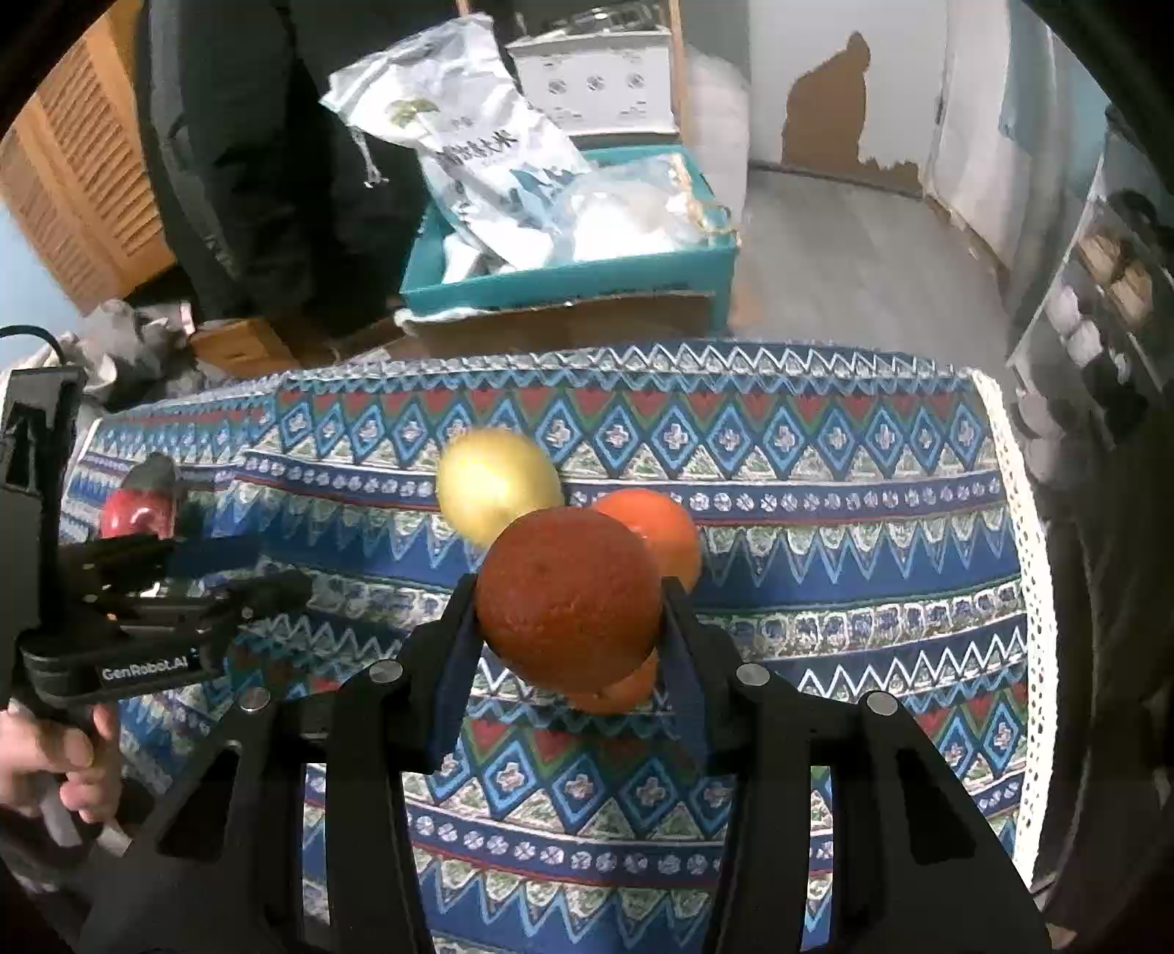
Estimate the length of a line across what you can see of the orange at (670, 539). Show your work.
True span: about 5.6 cm
Opposite edges: (620, 490), (700, 569)
Apparent span = sqrt((700 - 620)^2 + (569 - 490)^2) = 112 px
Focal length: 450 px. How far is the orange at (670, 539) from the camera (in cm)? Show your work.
Distance from the camera = focal length * true span / apparent span = 450 * 5.6 / 112 = 22.5 cm
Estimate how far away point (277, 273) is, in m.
0.49
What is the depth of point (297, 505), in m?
0.29
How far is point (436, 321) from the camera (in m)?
0.45
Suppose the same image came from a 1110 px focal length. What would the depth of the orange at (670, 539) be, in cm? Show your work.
Distance from the camera = focal length * true span / apparent span = 1110 * 5.6 / 112 = 55.5 cm
